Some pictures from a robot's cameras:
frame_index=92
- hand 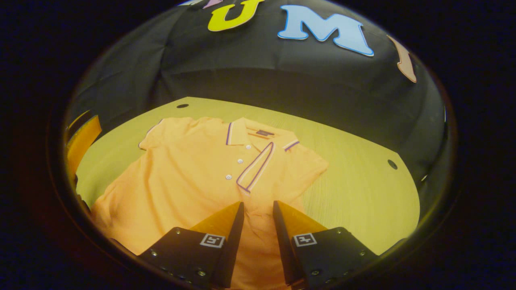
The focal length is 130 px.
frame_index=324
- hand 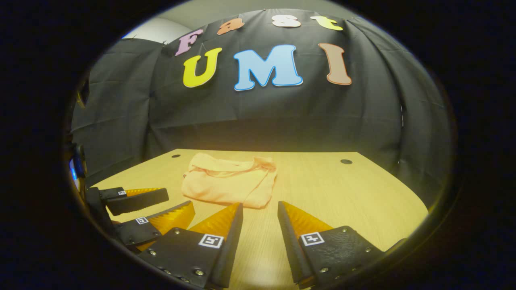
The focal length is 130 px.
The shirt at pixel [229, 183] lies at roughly 305 millimetres from the camera.
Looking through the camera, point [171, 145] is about 791 millimetres away.
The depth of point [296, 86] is 518 millimetres.
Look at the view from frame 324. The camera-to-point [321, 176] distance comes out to 339 millimetres.
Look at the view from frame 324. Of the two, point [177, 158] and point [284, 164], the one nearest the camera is point [284, 164].
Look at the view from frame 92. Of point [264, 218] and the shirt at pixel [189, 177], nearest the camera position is point [264, 218].
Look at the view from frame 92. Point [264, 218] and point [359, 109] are 474 millimetres apart.
